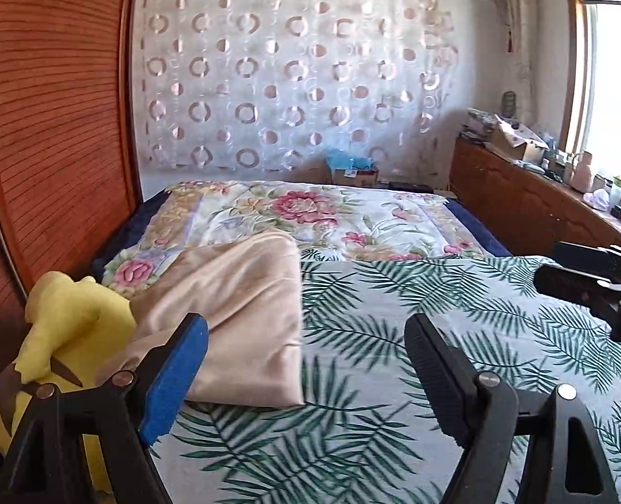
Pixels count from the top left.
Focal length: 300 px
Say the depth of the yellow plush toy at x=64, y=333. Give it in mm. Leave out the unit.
305
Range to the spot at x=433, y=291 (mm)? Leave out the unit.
366
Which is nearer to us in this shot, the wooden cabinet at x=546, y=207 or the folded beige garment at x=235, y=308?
folded beige garment
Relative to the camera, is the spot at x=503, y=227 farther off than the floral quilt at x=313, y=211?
yes
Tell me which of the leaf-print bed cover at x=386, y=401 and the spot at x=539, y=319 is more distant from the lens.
spot at x=539, y=319
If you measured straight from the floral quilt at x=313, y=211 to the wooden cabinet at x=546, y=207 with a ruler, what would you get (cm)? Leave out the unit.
119.0
